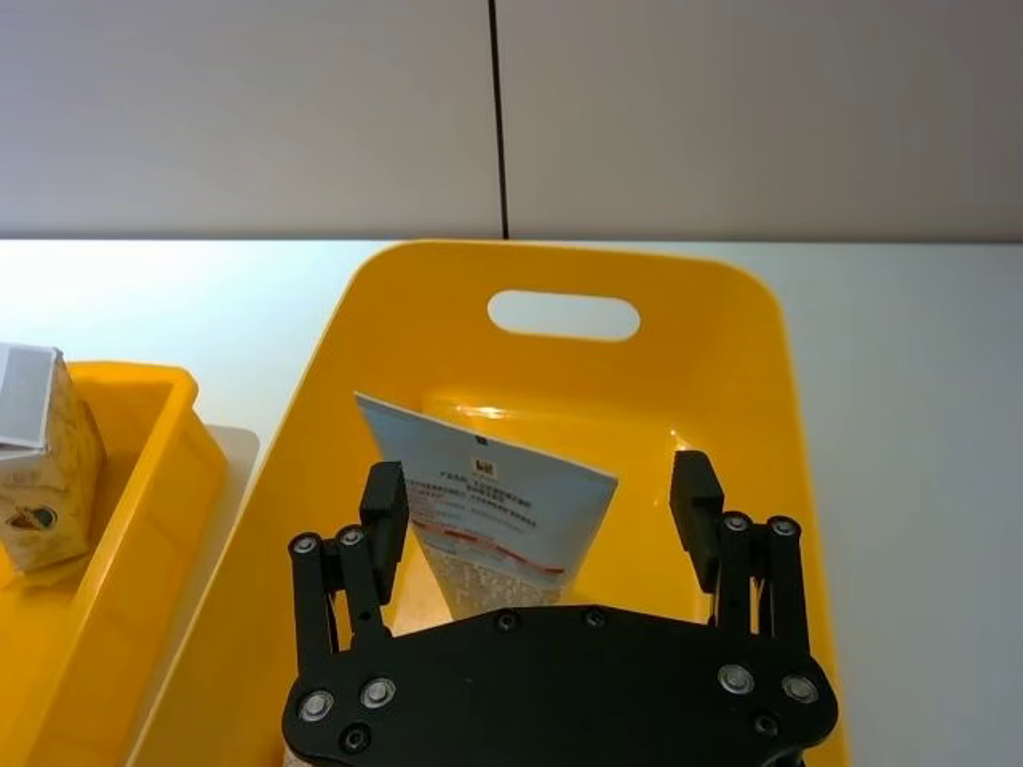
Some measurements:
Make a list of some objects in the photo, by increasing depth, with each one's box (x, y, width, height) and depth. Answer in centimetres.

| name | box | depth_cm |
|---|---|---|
| small yellow plastic bin | [0, 363, 225, 404] | 25.4 |
| white cardboard box | [0, 344, 105, 226] | 27.8 |
| large yellow plastic bin | [134, 243, 705, 524] | 35.3 |

